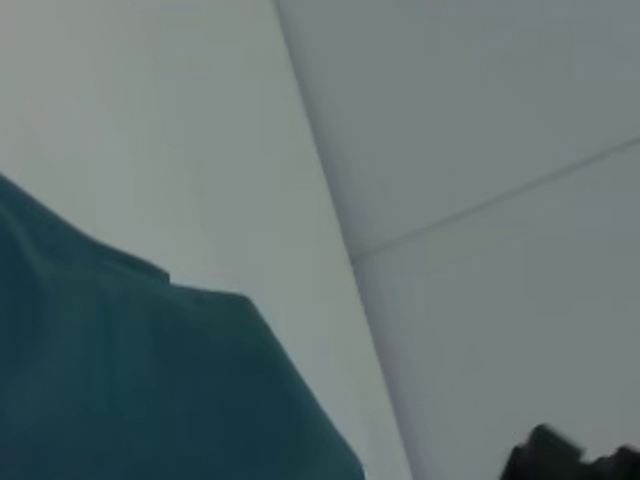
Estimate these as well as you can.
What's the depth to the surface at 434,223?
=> 101.0 centimetres.
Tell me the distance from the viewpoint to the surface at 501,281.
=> 97.4 centimetres.
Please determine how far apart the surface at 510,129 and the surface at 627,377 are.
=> 20.7 centimetres.
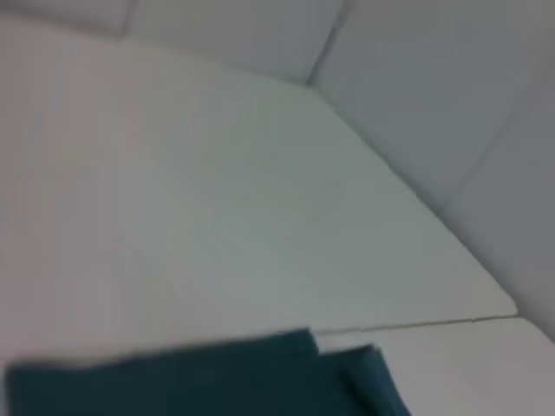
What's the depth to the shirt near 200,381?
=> 37.7 centimetres.
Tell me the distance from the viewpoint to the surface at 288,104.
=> 94.1 centimetres.
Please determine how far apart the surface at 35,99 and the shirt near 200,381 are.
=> 38.7 centimetres.
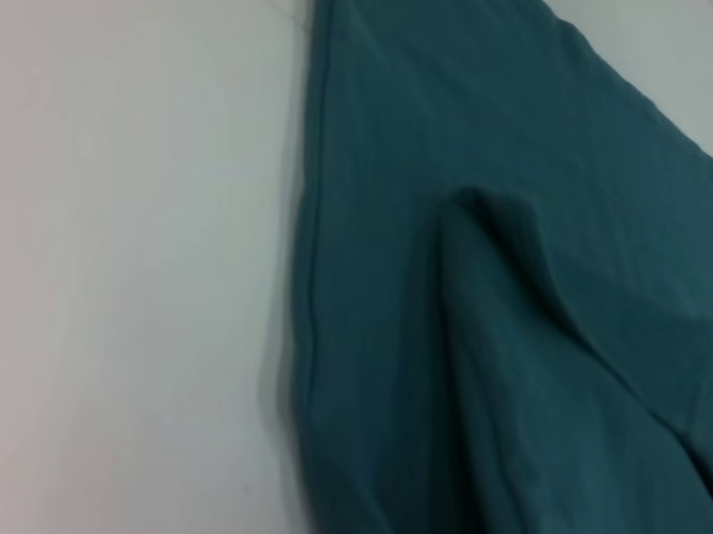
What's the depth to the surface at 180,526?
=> 17.6 centimetres.
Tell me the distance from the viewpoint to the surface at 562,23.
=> 52.3 centimetres.
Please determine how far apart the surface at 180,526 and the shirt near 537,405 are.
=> 14.1 centimetres.
